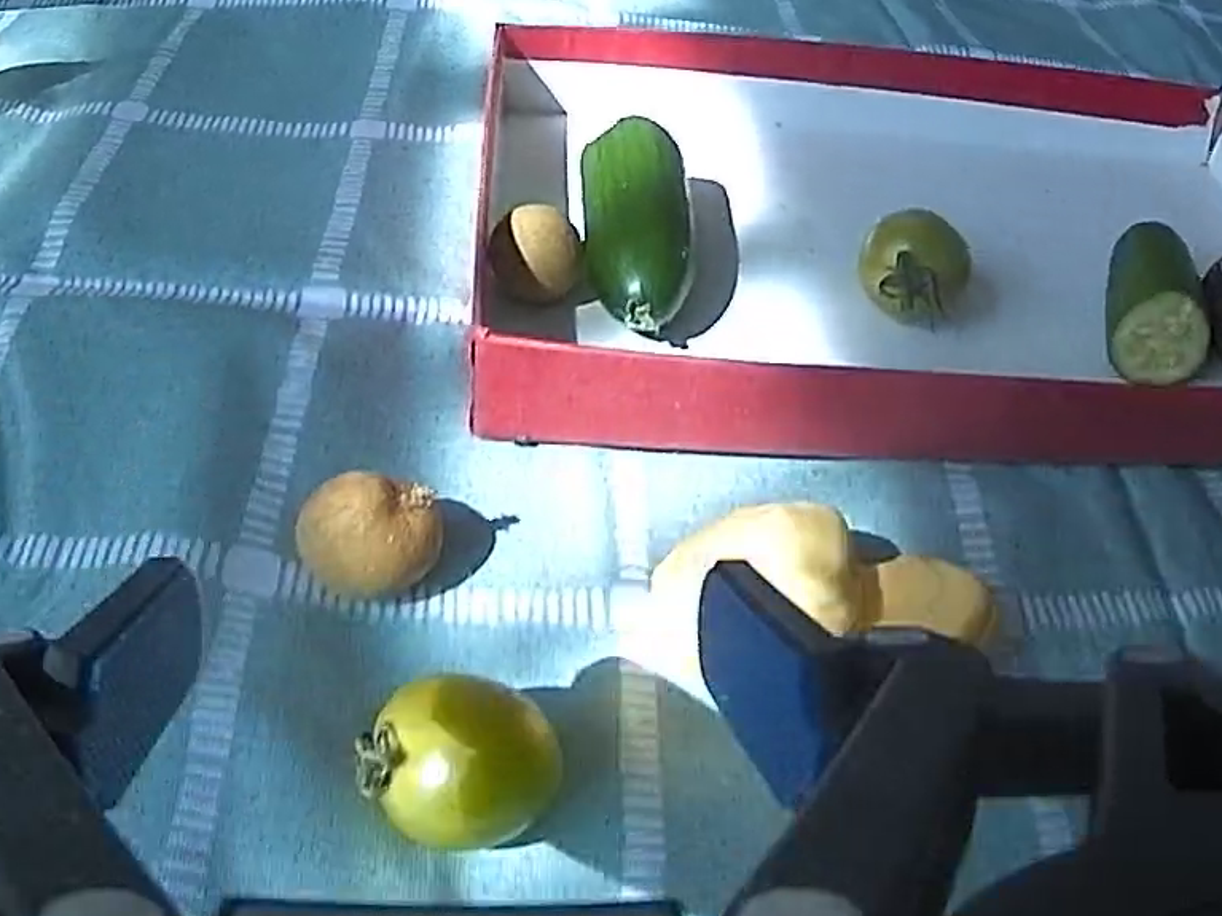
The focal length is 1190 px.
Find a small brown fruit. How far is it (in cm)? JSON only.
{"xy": [534, 254], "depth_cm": 33.0}
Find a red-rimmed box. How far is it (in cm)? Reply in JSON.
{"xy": [953, 405], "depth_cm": 28.1}
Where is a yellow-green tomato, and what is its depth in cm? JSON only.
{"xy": [462, 759], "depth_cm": 20.1}
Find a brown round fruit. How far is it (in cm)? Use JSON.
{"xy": [367, 532], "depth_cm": 25.0}
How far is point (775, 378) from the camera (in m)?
0.278
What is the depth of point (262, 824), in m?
0.210
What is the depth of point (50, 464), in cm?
28.6
